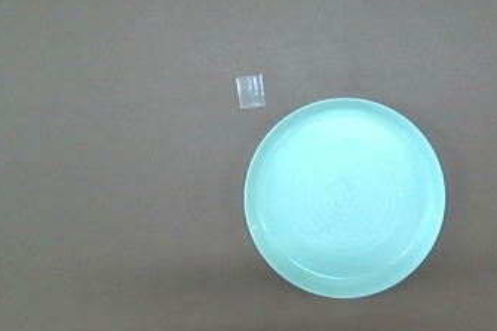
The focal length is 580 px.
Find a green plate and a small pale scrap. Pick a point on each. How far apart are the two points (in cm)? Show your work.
Green plate: pixel (346, 190), depth: about 54.2 cm
Small pale scrap: pixel (249, 86), depth: about 53.8 cm
Difference in the image plane: about 13.3 cm
Depth difference = 54.2 - 53.8 = 0.4 cm
Total distance = sqrt(difference in the image plane^2 + depth difference^2) = sqrt(13.3^2 + 0.4^2) = 13.3 cm
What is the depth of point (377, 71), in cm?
53.6
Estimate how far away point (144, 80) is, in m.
0.54
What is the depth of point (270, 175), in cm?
53.9
